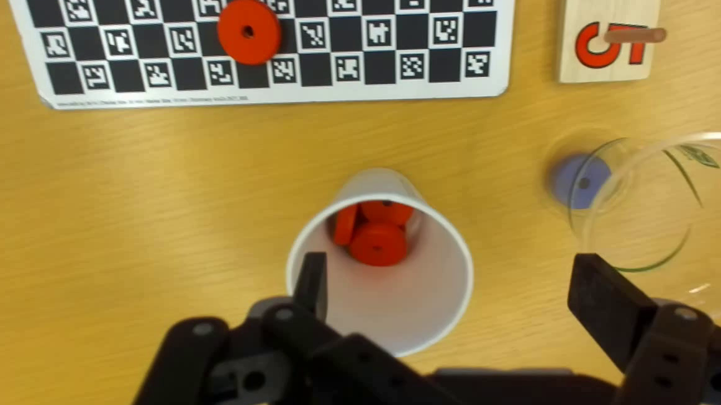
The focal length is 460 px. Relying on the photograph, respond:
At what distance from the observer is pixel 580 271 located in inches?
5.96

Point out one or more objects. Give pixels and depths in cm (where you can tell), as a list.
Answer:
- blue ring (580,172)
- wooden number board (612,5): 26.4 cm

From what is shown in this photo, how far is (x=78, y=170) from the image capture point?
31.9 centimetres

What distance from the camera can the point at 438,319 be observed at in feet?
0.77

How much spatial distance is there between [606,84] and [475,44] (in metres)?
0.09

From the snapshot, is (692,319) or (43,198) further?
(43,198)

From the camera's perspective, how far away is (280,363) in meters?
0.11

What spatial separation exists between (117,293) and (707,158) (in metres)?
0.39

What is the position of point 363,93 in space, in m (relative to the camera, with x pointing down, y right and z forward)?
(-0.069, 0.002, 0.290)

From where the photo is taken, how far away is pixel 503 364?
0.36m

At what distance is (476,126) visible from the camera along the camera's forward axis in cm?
30.0

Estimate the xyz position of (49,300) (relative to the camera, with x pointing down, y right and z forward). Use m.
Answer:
(0.076, -0.241, 0.355)

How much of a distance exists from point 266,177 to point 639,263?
265 millimetres

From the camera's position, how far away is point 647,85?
0.946 feet

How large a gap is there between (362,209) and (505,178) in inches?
4.01

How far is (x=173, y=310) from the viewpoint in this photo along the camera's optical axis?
1.164ft

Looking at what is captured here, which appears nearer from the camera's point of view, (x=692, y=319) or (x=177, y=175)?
(x=692, y=319)
